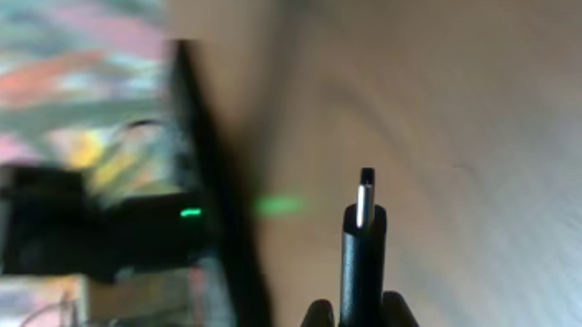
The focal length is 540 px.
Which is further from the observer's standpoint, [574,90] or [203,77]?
[203,77]

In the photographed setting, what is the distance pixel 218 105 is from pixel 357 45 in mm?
224

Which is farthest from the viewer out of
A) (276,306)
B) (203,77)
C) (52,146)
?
(52,146)

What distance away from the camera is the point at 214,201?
1.391 ft

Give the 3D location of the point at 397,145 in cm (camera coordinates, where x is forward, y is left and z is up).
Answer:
(24.6, -4.9, 0.9)

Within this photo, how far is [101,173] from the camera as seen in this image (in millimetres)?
1242

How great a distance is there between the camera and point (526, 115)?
179mm

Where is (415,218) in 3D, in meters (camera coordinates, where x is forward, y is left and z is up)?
(0.236, -0.056, -0.024)

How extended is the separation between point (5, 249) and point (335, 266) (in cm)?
20.9

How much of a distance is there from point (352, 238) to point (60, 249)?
325mm

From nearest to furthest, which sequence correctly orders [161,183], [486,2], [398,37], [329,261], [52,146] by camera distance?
[486,2] → [398,37] → [329,261] → [52,146] → [161,183]

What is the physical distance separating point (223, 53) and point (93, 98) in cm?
68.3

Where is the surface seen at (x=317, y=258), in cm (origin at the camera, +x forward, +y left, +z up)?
(32.0, -1.6, -5.6)

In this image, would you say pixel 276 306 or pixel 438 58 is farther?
pixel 276 306

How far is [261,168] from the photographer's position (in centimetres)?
39.2

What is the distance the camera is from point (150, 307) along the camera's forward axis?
41.2 centimetres

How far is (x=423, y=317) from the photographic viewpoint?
0.770ft

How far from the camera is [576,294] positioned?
0.165 metres

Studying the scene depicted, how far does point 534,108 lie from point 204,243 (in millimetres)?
290

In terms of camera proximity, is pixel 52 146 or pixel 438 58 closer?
pixel 438 58

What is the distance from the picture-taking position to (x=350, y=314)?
8.9 cm

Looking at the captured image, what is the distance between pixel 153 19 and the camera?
0.948 m

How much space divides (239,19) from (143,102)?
72.6 centimetres
